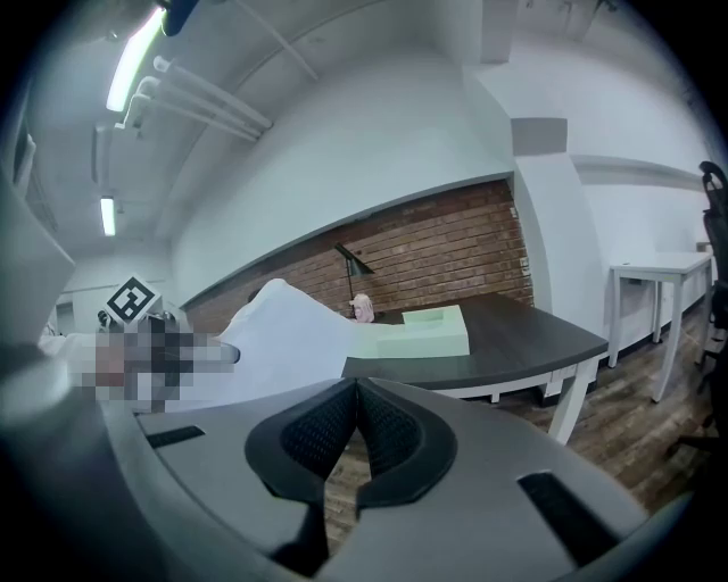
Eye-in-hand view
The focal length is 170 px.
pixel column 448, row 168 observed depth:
79.4 cm
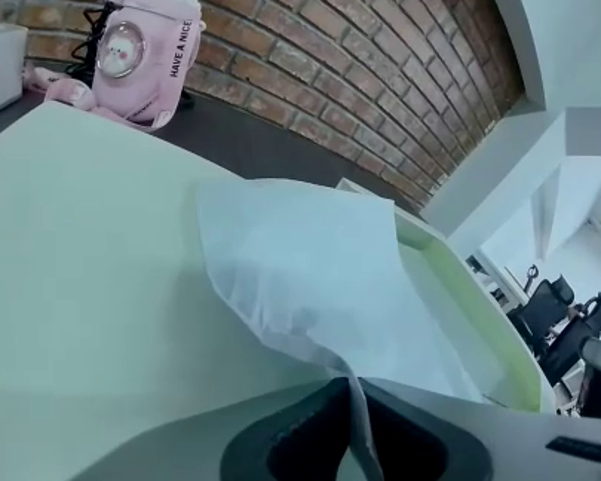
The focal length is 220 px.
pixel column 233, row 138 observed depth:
33.4 cm
